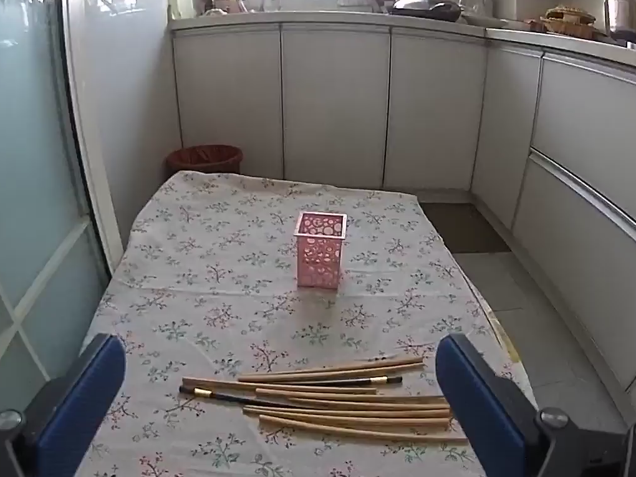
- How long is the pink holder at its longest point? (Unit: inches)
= 4.8
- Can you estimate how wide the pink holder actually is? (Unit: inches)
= 2.7
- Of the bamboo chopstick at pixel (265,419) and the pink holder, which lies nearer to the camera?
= bamboo chopstick
